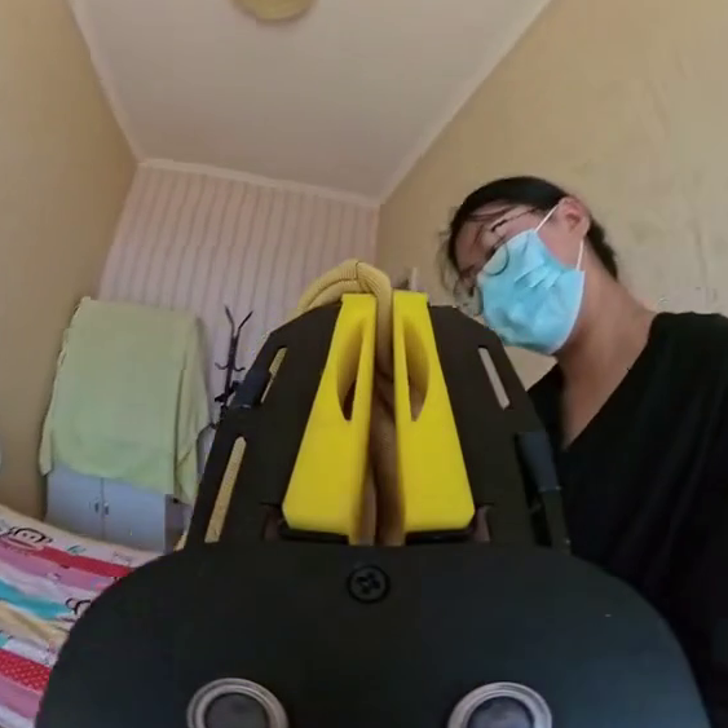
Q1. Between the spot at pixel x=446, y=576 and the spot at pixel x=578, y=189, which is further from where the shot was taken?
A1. spot at pixel x=578, y=189

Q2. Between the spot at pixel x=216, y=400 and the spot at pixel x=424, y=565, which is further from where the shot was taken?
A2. spot at pixel x=216, y=400

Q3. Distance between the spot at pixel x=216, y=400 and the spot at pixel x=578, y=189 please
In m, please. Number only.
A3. 2.089

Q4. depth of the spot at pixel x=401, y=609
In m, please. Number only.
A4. 0.050

